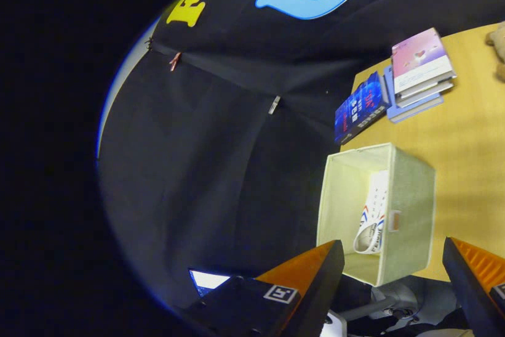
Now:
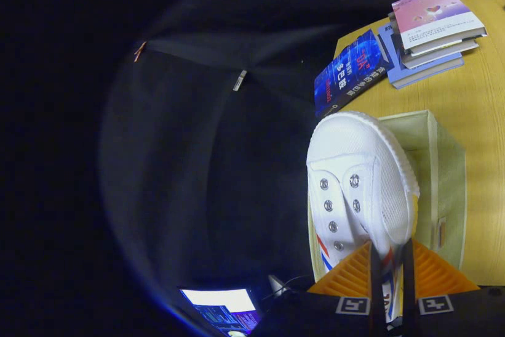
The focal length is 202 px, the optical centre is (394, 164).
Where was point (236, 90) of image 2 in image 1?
[271, 113]
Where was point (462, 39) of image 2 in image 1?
[438, 82]
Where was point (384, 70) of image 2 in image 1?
[384, 108]
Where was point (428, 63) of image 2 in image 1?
[415, 102]
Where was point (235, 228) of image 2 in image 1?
[258, 228]
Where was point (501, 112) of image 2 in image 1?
[465, 141]
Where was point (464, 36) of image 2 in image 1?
[438, 79]
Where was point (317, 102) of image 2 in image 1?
[336, 131]
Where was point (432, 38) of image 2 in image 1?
[414, 83]
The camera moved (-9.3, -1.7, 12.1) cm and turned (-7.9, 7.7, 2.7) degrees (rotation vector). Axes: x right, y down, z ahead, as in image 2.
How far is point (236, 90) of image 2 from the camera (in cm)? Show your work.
In image 1: (271, 113)
Lens distortion: too large to triangulate
Depth by eye ≈ 64.5 cm
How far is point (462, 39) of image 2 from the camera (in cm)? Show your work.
In image 1: (438, 82)
Lens distortion: too large to triangulate
Depth by eye ≈ 29.2 cm
